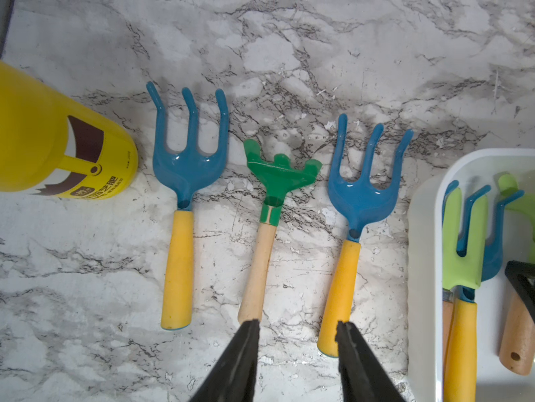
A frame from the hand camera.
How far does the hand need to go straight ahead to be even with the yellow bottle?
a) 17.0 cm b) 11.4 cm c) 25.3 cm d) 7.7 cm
d) 7.7 cm
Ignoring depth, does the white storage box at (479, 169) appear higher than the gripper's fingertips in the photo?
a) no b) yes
b) yes
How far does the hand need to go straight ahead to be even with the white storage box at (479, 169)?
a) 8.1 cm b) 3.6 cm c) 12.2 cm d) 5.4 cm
c) 12.2 cm
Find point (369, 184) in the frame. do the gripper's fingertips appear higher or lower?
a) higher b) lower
b) lower
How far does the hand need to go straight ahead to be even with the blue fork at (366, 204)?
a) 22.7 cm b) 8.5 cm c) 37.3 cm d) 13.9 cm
d) 13.9 cm
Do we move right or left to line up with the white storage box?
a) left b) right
b) right
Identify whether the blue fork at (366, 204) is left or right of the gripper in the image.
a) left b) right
b) right
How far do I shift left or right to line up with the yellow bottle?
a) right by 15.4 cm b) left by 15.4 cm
b) left by 15.4 cm
